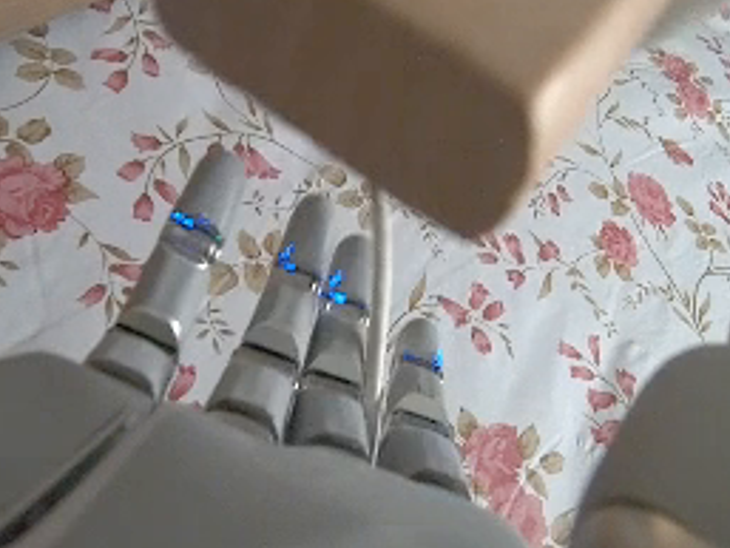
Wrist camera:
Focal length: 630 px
Which is farther away in this picture, the spot at pixel x=722, y=177 or the spot at pixel x=401, y=228?
Probably the spot at pixel x=722, y=177.

Can you tell how far the spot at pixel x=234, y=327 is from the camera, in mm?
Approximately 425 mm.

Straight-line distance, the spot at pixel x=401, y=228 to the spot at pixel x=725, y=248, in mm?
Somewhere around 392 mm.

Distance of the spot at pixel x=725, y=248 from the lens, in mm?
The spot at pixel x=725, y=248 sits about 681 mm away.

Find the distance between the spot at pixel x=600, y=398 and the camera. In mm, please.
Estimated at 521 mm.

